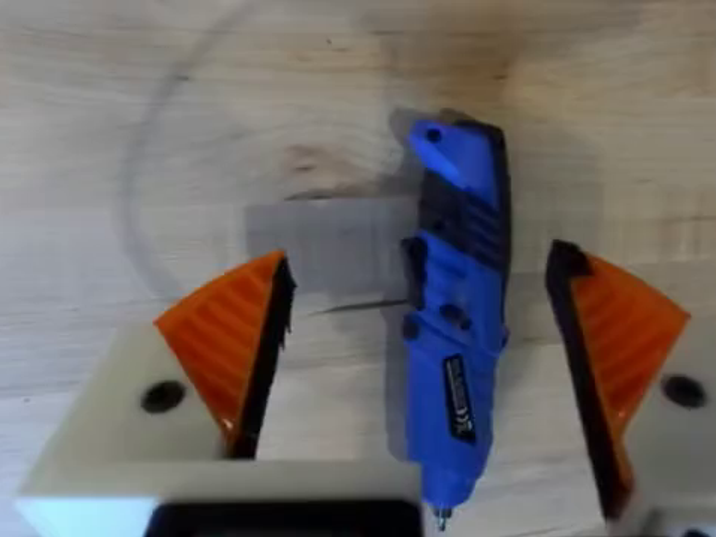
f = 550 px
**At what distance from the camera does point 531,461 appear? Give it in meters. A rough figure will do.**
I'd say 0.34 m.

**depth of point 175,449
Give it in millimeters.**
Somewhere near 150 mm.

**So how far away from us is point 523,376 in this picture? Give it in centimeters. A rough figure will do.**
Roughly 32 cm.

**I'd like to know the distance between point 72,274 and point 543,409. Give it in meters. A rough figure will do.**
About 0.27 m apart.

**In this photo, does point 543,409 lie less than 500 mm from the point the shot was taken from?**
Yes.

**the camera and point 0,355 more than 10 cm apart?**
Yes.

